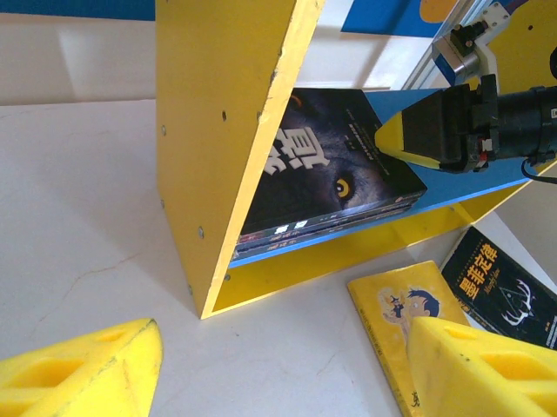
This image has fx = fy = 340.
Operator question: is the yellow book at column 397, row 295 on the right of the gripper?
yes

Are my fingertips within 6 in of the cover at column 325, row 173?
no

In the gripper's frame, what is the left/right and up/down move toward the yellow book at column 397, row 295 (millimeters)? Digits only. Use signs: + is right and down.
[157, 236]

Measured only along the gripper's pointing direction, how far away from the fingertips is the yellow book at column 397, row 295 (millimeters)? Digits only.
298

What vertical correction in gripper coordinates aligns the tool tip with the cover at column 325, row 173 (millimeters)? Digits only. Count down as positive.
36

